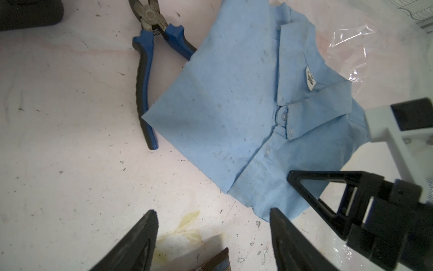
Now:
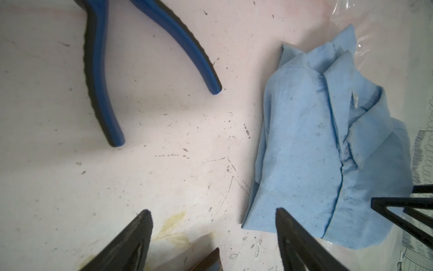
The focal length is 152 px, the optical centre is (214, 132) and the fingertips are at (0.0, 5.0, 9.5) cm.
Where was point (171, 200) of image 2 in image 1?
[189, 199]
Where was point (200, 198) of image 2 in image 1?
[212, 200]
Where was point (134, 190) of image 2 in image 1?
[160, 187]
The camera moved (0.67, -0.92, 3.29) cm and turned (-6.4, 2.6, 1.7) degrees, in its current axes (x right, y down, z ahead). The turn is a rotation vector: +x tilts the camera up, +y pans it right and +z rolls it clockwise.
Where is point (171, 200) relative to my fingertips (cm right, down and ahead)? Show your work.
Match in image 1: (189, 199)
Lens distortion: small
Without the rotation = (189, 199) rotated by (6.4, -2.6, -1.7) degrees = (185, 181)
Shift in y = 181 - 200 = -19 px
Pixels from centre = 181 - 132 = 49 px
Depth = (focal length × move down - pixels from centre × move ahead) / shift = (152 × (-0.92) - 49 × 3.29) / (-19) = (-139.84 - 161.21) / (-19) = -301.05 / (-19) = 15.8 cm
Right of the camera ≈ -4.4 cm
Down from the camera ≈ 6.7 cm
From the fingertips = (right, down, depth) - fingertips = (-4.4, 6.7, 15.8) - (0.0, 5.0, 9.5) = (-4.4, 1.7, 6.3) cm
If I closed now, would that point be between the fingertips? no
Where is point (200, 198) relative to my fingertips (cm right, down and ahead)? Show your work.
Match in image 1: (212, 200)
Lens distortion: small
Without the rotation = (212, 200) rotated by (6.4, -2.6, -1.7) degrees = (207, 181)
Shift in y = 181 - 198 = -17 px
Pixels from centre = 181 - 132 = 49 px
Depth = (focal length × move down - pixels from centre × move ahead) / shift = (152 × (-0.92) - 49 × 3.29) / (-17) = (-139.84 - 161.21) / (-17) = -301.05 / (-17) = 17.7 cm
Right of the camera ≈ -1.6 cm
Down from the camera ≈ 7.3 cm
From the fingertips = (right, down, depth) - fingertips = (-1.6, 7.3, 17.7) - (0.0, 5.0, 9.5) = (-1.6, 2.3, 8.2) cm
If I closed now, would that point be between the fingertips? no
